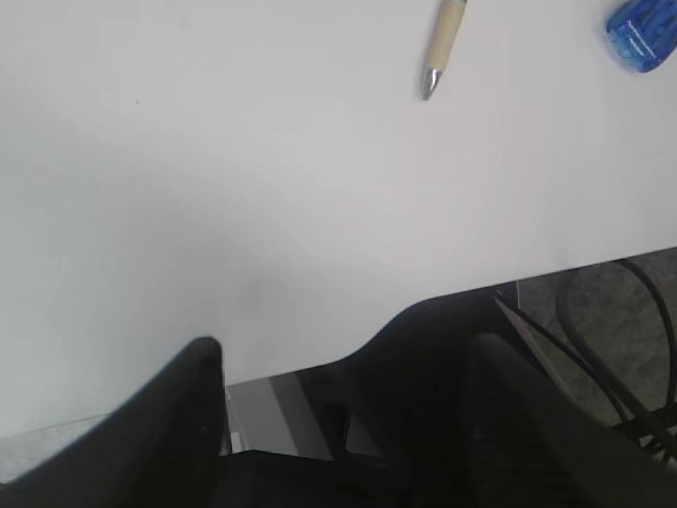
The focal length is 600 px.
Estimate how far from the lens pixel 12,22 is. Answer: Around 27.1 centimetres.
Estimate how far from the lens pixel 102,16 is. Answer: Around 27.9 centimetres.
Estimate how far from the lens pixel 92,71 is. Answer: Around 28.2 centimetres.
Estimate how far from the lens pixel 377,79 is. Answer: Around 31.5 centimetres.
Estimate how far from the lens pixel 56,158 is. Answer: Around 28.4 centimetres.
